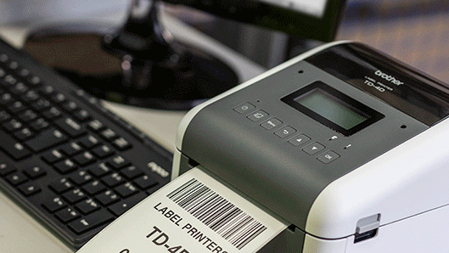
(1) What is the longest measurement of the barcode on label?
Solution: 7 centimetres
